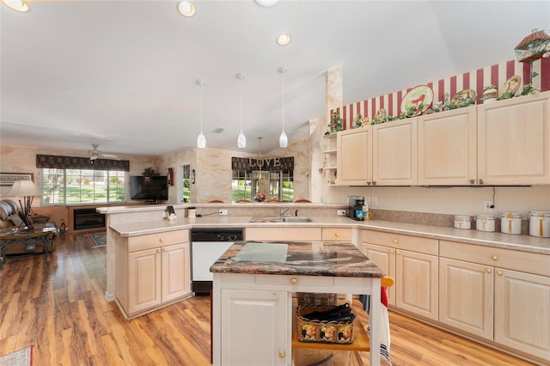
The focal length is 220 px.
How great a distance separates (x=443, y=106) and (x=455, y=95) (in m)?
0.15

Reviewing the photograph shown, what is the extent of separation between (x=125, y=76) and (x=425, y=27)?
11.9ft

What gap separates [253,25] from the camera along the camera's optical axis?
7.14ft

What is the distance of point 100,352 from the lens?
5.67 feet

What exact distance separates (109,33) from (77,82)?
1.13m

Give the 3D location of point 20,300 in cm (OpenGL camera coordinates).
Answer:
(-291, -134, -250)

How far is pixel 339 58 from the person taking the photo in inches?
115

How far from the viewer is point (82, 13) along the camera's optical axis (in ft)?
6.18

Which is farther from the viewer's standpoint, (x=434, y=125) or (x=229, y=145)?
(x=229, y=145)

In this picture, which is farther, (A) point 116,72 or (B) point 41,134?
(B) point 41,134

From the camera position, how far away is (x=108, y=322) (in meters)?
2.11

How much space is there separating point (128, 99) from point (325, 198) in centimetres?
340

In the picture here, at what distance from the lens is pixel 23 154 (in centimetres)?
570

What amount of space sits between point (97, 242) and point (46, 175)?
293 centimetres

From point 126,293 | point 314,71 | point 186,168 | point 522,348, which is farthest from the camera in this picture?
point 186,168

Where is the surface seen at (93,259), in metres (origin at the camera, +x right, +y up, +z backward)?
(-3.30, -1.40, -3.97)

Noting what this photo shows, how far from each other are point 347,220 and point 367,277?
68.3 inches

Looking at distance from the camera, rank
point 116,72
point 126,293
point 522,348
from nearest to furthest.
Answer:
point 522,348 < point 126,293 < point 116,72

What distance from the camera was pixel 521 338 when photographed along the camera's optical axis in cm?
163

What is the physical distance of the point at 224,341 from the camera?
3.78 feet

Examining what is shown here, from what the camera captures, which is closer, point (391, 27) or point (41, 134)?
point (391, 27)

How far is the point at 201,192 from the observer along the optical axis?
5957 millimetres

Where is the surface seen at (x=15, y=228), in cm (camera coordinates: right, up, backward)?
(-466, -82, -392)
